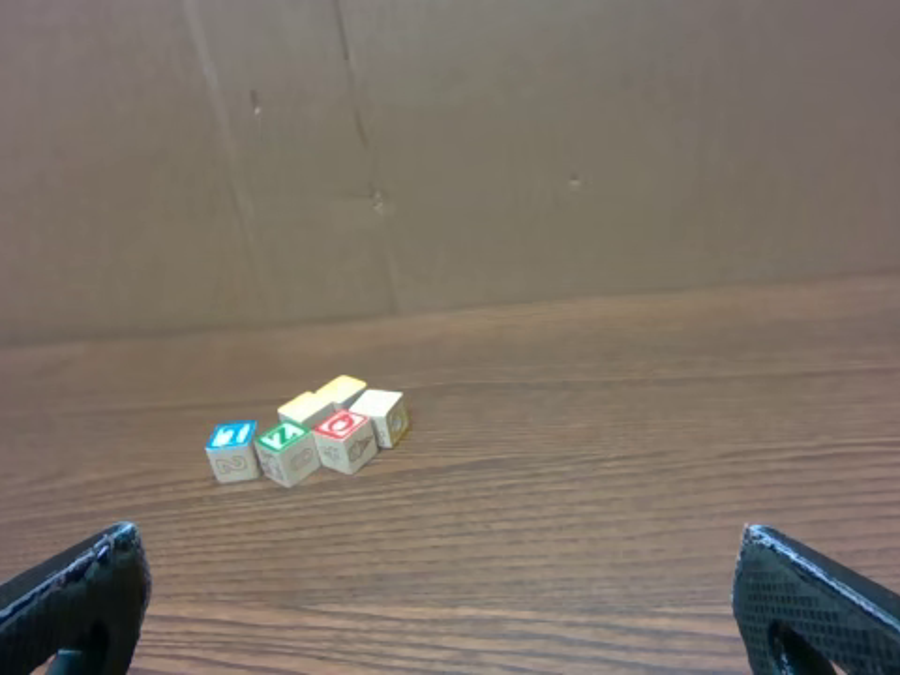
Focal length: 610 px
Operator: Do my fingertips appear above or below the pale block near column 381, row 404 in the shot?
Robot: below
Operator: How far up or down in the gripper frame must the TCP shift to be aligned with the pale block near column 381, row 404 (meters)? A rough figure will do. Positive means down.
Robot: 0.15
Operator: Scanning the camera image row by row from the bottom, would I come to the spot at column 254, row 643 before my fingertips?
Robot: yes
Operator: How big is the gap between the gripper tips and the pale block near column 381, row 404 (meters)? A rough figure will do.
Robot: 0.34
